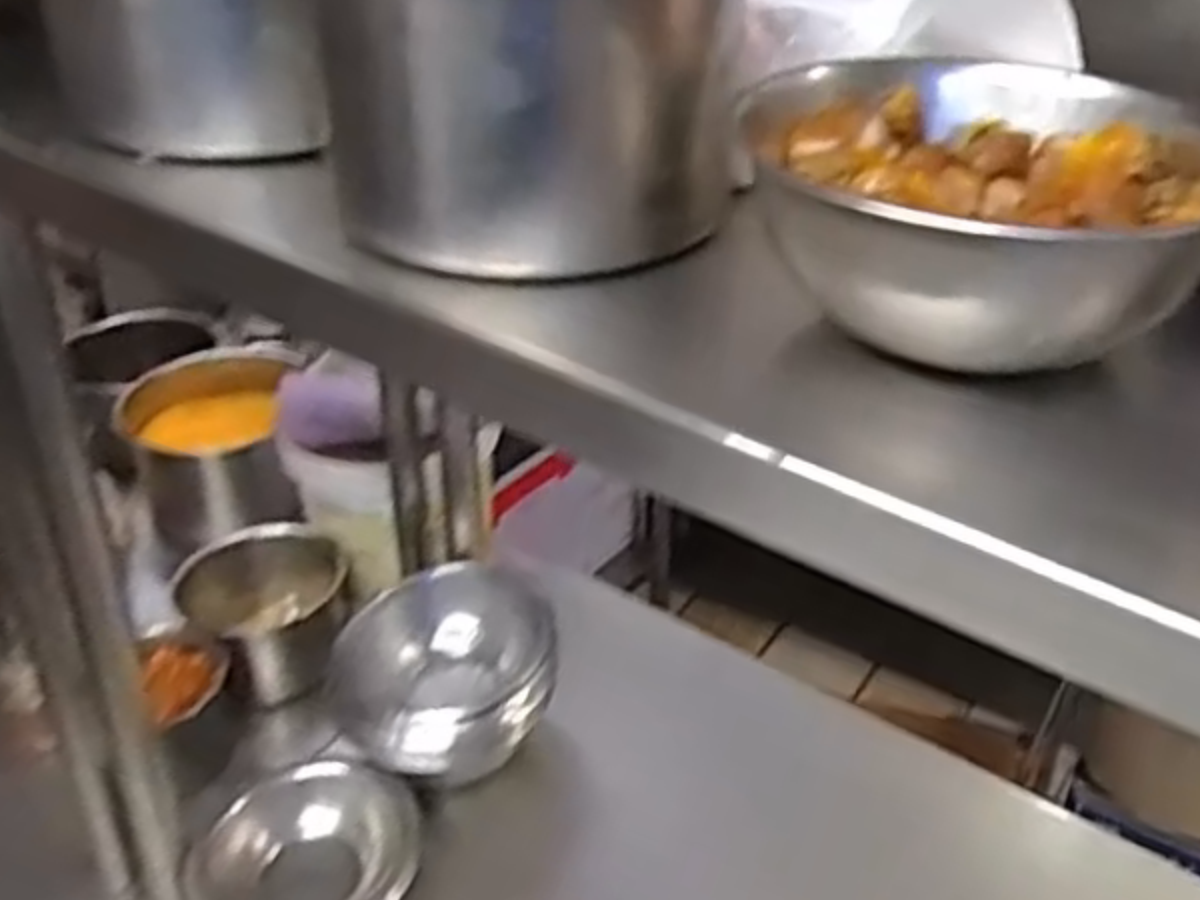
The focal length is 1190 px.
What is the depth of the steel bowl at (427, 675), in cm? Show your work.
Opposite edges: (326, 672), (558, 672)
Real span: about 18.4 cm
Span in the image = 558 - 326 = 232 px
Distance = focal length * real span / span in the image = 1190 * 18.4 / 232 = 94.4 cm
